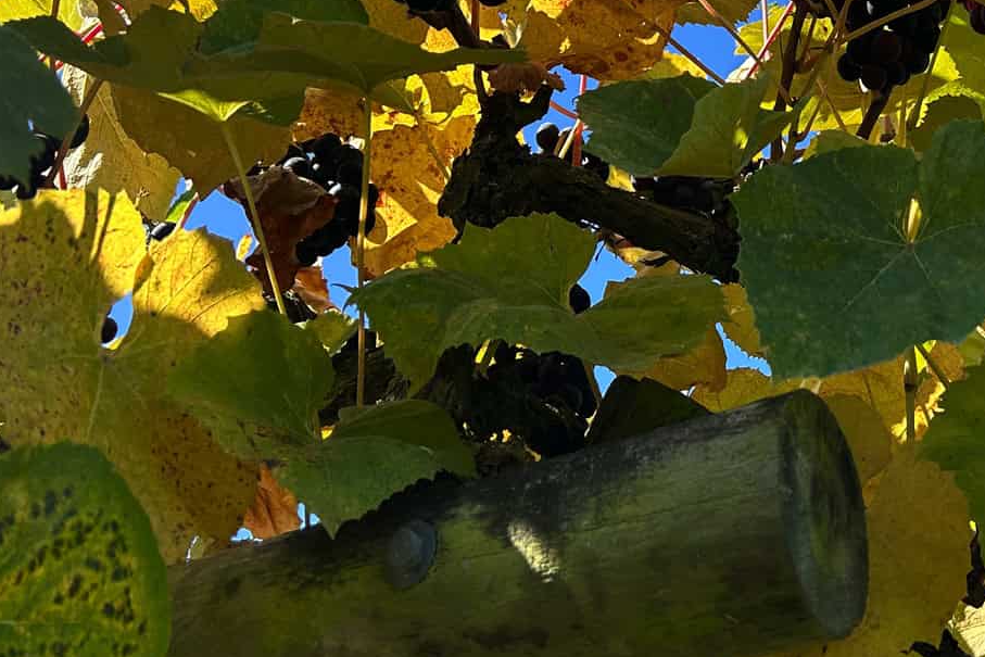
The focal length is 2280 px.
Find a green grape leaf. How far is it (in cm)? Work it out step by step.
Pixel: (531, 300)
Edges: (351, 297), (721, 307)
Apparent size = √((721 - 351)² + (307 - 297)²) = 370 px
Real size ≈ 14.7 cm
Depth = focal length × real size / apparent size = 2280 × 14.7 / 370 = 90.6 cm
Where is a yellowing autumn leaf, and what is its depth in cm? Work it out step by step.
Pixel: (125, 378)
Edges: (22, 204), (223, 538)
Apparent size = √((223 - 22)² + (538 - 204)²) = 390 px
Real size ≈ 15.3 cm
Depth = focal length × real size / apparent size = 2280 × 15.3 / 390 = 89.4 cm
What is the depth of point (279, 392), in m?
0.874
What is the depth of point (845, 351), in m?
0.788
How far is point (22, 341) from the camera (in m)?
0.879
